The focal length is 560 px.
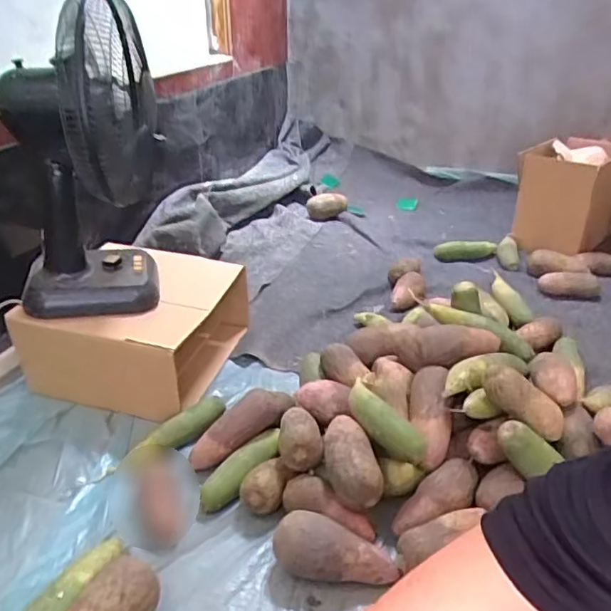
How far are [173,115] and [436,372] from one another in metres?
1.145

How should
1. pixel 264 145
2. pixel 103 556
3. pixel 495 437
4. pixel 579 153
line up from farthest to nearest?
pixel 264 145, pixel 579 153, pixel 495 437, pixel 103 556

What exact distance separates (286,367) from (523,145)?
152.1cm

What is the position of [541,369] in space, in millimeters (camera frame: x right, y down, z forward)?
(398, 108, 945)

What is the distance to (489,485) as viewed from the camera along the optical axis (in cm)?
82.8

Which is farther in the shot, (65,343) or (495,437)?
(65,343)

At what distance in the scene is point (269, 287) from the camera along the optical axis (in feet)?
5.083

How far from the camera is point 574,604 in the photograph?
292 millimetres

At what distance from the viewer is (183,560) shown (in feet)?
2.623

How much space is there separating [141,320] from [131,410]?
17.8 cm

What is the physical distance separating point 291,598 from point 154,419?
468 millimetres

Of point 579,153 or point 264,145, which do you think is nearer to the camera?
point 579,153

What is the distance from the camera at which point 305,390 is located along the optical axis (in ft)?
3.215

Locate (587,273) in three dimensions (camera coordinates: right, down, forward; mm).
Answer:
(774, -87, 1538)

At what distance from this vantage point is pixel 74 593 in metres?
0.706

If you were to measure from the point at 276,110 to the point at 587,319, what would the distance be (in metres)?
1.640

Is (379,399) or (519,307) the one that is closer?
(379,399)

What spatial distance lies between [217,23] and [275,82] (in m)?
0.492

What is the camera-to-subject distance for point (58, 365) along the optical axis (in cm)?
103.7

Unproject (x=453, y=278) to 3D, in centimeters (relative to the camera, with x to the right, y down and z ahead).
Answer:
(42.4, -7.9, 160.5)

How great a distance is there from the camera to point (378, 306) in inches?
57.06

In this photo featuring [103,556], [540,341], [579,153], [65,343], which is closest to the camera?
[103,556]

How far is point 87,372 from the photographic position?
3.387 feet
